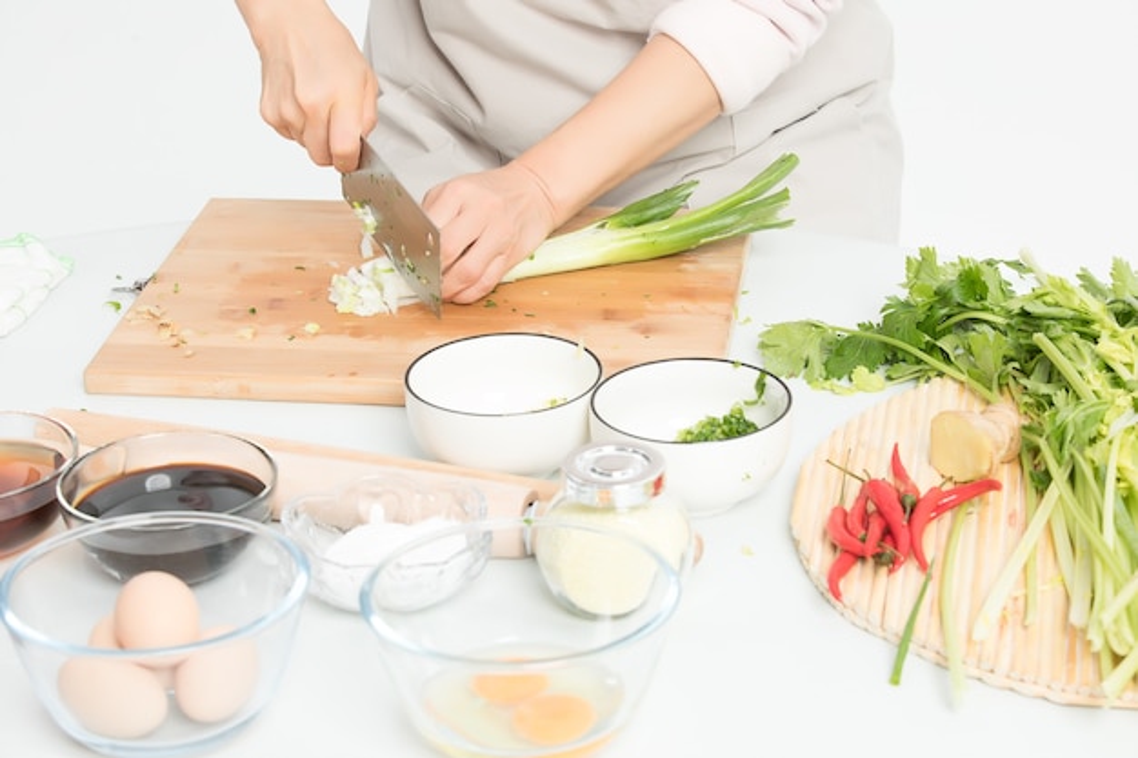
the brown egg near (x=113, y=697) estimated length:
0.2 ft
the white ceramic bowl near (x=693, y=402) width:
0.4 ft
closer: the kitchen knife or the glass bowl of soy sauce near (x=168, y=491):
The glass bowl of soy sauce
